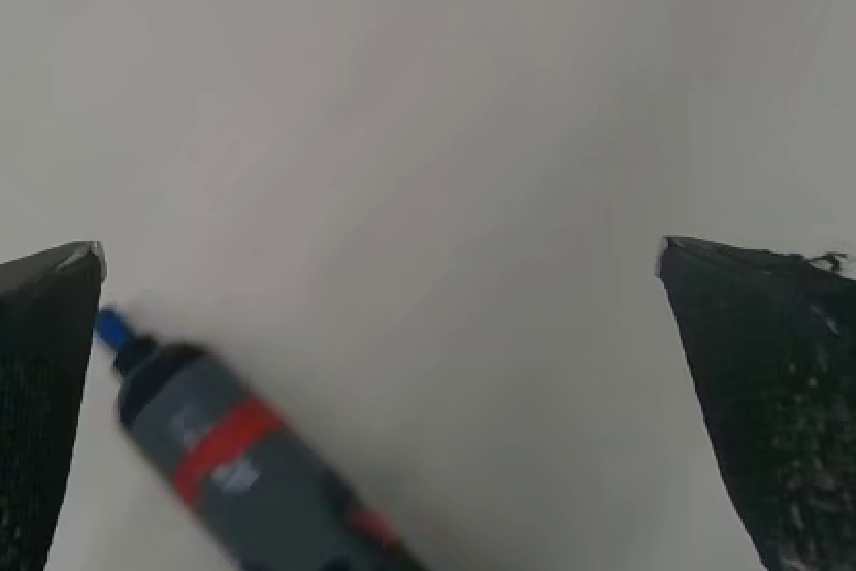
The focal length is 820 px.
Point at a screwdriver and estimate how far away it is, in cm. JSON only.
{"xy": [275, 489], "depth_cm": 18.2}
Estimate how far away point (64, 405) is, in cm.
8.9
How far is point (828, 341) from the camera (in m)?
0.070
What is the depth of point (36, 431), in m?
0.079
